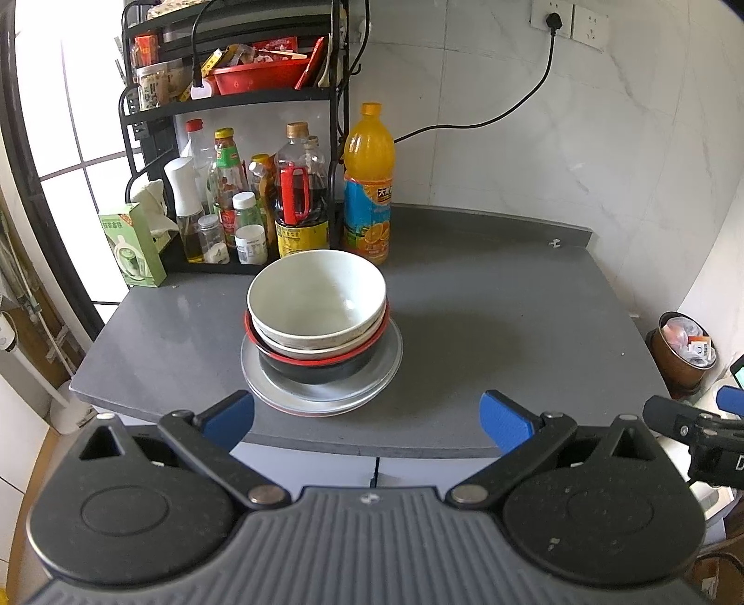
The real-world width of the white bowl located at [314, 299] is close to 0.16 metres.
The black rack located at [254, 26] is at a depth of 0.42 metres.
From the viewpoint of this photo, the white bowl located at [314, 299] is 0.45 metres away.
